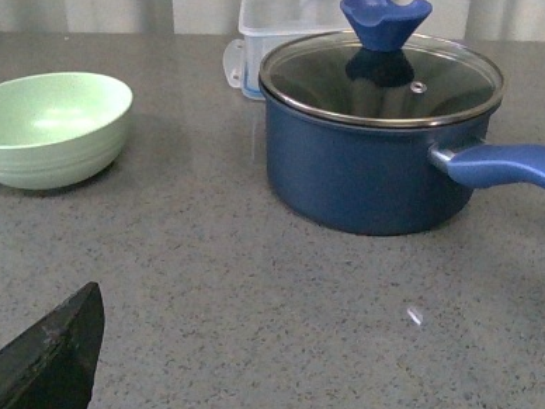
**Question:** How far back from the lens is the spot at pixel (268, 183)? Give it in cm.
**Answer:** 44.3 cm

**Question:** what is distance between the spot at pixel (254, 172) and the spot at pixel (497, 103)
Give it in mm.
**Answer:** 194 mm

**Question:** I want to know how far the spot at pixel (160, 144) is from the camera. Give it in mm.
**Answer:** 497 mm

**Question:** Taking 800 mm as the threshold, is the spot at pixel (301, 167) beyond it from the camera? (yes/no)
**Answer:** no

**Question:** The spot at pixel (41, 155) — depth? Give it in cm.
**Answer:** 38.7 cm

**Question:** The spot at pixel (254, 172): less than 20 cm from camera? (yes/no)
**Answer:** no

